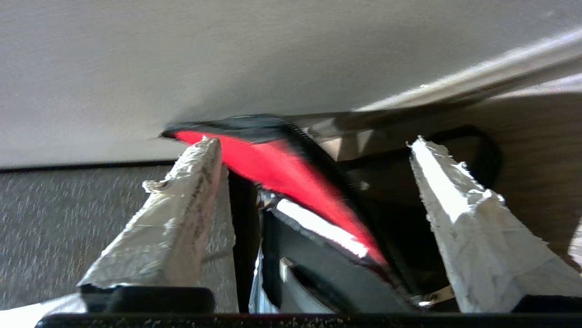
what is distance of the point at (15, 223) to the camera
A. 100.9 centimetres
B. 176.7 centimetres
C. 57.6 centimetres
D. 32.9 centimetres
C. 57.6 centimetres

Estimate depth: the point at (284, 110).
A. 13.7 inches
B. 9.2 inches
A. 13.7 inches

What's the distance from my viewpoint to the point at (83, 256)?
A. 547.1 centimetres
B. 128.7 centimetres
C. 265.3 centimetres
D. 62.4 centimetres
D. 62.4 centimetres

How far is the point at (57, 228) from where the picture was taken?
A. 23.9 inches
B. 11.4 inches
A. 23.9 inches

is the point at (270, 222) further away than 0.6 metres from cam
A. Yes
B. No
B. No

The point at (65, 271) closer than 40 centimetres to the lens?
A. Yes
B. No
B. No

